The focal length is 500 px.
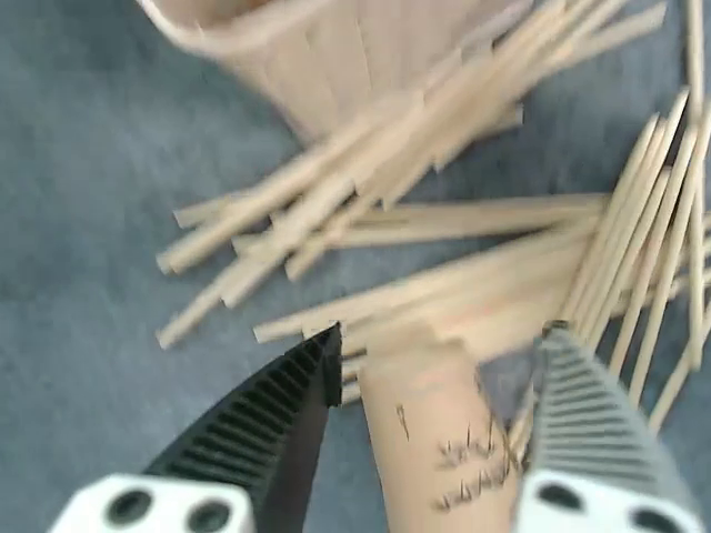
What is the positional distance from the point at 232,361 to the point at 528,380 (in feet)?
0.531

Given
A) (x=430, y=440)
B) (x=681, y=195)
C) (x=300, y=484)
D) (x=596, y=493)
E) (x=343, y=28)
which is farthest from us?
(x=681, y=195)

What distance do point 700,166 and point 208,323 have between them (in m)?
0.269

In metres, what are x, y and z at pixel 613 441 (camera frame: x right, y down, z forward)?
(0.044, 0.030, 0.086)

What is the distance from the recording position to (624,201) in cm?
25.3

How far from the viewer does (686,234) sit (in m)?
0.253

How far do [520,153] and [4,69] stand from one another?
0.301 m

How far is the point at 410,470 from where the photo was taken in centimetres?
21.1

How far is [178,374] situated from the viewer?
28.7 cm

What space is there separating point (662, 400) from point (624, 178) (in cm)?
11.5

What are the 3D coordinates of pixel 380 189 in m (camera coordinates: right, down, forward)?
(0.013, -0.040, 0.263)

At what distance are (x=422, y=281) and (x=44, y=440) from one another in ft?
0.800

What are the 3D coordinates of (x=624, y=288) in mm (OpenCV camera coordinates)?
(138, 11, 258)

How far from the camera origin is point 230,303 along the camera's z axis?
0.909 feet

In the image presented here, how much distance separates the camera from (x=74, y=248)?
293 mm

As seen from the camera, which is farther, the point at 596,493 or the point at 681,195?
the point at 681,195

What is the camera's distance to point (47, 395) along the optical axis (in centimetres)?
29.9

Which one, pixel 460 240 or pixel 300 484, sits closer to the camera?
pixel 300 484

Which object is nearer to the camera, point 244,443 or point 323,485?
point 244,443

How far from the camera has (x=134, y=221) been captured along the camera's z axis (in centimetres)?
28.8

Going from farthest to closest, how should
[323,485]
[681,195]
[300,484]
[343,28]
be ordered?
[323,485] → [681,195] → [343,28] → [300,484]

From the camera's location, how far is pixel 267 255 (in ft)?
0.889

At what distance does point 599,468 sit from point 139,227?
269mm
